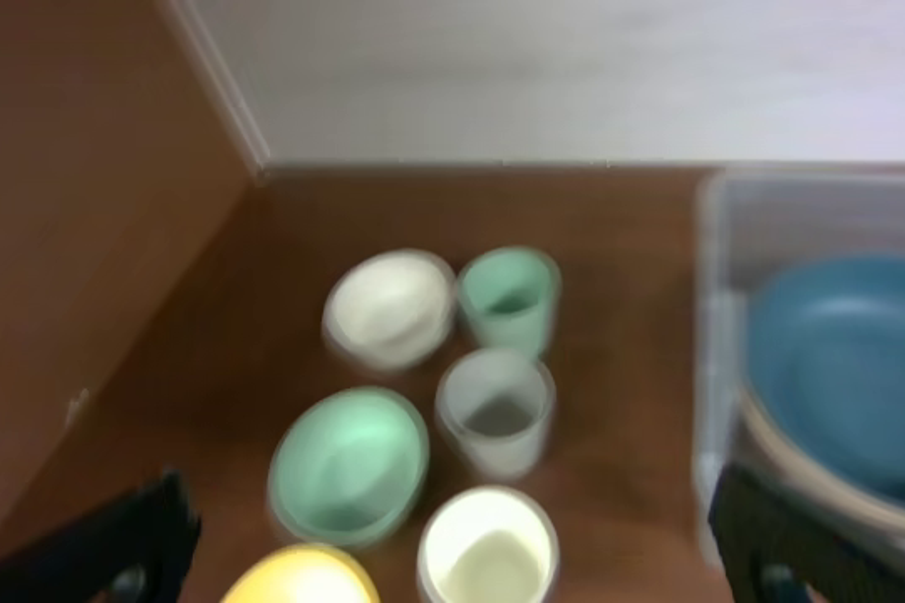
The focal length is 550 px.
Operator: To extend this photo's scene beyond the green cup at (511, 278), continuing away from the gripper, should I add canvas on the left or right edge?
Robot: right
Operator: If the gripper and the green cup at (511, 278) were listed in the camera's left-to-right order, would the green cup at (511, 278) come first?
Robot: no
